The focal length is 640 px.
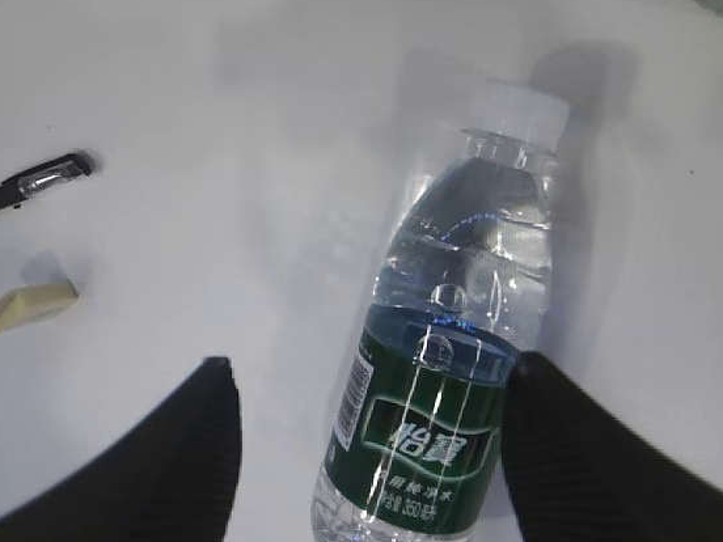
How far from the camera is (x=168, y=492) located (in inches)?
3.25

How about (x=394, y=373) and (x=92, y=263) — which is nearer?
(x=394, y=373)

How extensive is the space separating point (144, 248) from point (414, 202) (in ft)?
0.427

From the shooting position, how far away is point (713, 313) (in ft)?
0.762

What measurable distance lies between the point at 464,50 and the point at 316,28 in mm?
63

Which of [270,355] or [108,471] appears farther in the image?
[270,355]

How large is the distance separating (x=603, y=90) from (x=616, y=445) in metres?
0.181

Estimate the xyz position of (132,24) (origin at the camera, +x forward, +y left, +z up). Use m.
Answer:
(0.287, 0.103, 0.111)

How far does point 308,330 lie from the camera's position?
11.09 inches

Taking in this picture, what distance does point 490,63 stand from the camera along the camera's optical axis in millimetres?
243

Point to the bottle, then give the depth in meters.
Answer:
(456, 368), 0.207 meters

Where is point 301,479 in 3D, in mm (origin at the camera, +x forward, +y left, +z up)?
(292, 26, -92)

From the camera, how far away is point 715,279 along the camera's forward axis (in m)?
0.230

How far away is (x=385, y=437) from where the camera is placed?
21.5 centimetres

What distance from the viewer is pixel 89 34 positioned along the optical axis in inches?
11.61

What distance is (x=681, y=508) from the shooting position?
0.072 m

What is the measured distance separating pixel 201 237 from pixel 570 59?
0.565 feet
